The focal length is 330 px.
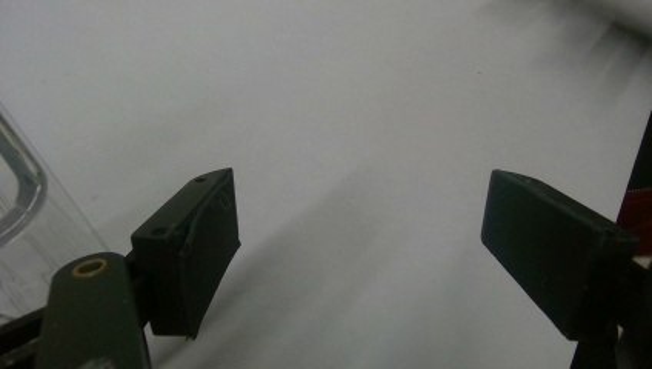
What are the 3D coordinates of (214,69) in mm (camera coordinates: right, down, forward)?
(-59, -60, 175)

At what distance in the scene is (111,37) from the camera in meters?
0.169

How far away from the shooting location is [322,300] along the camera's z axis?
13.1 centimetres

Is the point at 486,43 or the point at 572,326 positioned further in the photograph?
the point at 486,43

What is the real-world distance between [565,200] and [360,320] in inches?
3.30

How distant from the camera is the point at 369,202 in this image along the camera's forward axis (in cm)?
15.8

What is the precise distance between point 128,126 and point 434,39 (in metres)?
0.201

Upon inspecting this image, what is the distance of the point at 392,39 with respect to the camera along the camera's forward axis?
0.729 feet

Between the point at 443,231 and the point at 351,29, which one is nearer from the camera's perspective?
the point at 443,231

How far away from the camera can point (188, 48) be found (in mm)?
178

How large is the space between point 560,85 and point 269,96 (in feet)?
0.702

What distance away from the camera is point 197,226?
0.073m

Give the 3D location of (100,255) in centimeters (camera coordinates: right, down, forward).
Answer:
(-4.6, 1.4, 6.7)

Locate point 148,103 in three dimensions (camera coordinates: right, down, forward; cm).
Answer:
(-8.3, -3.8, 15.6)

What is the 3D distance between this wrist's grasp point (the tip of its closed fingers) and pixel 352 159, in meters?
0.057

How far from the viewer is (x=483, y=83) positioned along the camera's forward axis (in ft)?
0.729

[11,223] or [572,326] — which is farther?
[11,223]

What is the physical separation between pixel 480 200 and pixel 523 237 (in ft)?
0.306

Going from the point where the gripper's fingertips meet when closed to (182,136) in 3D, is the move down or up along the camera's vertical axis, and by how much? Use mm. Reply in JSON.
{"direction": "up", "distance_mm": 24}

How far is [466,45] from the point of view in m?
0.239

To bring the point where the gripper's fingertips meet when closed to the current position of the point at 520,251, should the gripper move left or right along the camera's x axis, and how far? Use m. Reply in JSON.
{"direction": "right", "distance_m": 0.040}

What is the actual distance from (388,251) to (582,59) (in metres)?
0.253

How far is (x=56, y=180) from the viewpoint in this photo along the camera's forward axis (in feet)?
0.427

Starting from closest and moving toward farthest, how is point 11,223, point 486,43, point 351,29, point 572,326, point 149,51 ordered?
point 572,326, point 11,223, point 149,51, point 351,29, point 486,43

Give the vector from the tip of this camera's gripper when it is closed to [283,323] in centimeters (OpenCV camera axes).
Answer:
(-2.6, 5.0, 1.2)

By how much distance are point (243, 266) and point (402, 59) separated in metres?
0.163

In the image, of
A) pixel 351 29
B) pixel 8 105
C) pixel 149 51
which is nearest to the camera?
pixel 8 105
